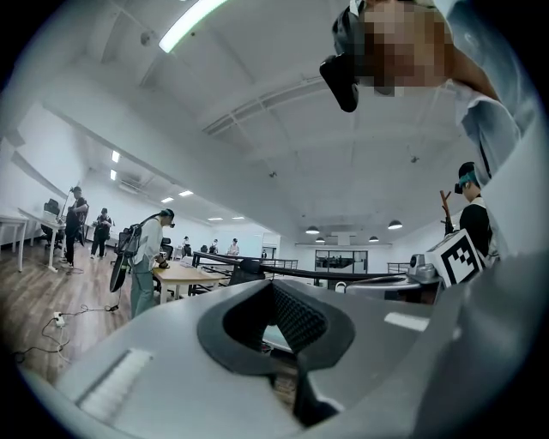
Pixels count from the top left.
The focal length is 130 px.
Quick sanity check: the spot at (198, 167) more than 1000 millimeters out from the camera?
yes
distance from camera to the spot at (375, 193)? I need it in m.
around 4.138 meters
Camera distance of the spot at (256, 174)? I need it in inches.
around 155.4 inches
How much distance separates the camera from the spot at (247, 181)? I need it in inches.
around 144.5 inches
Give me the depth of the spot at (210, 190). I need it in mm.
around 2660 millimeters
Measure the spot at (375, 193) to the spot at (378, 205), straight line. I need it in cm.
around 107.9 centimeters
